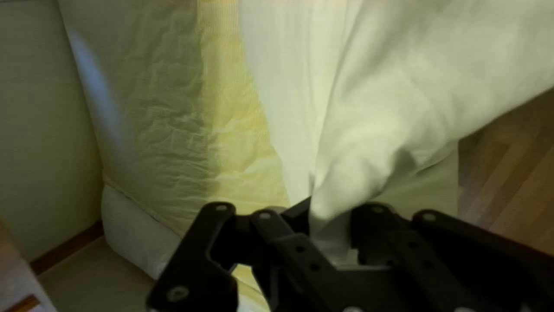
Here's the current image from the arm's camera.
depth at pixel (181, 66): 42 inches
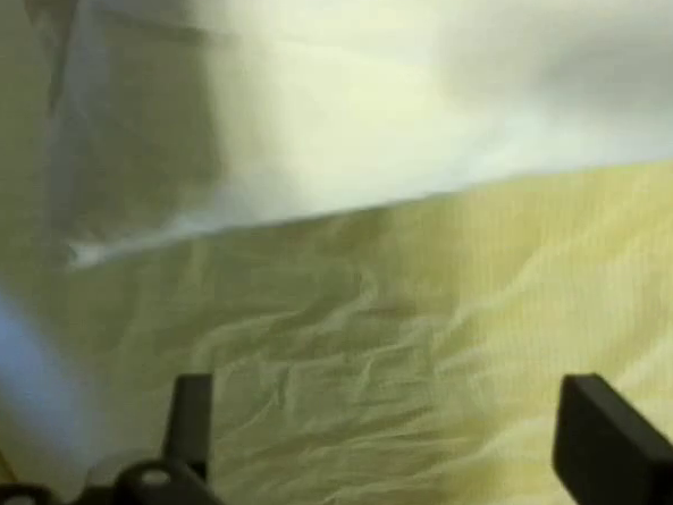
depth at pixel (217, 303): 43 inches
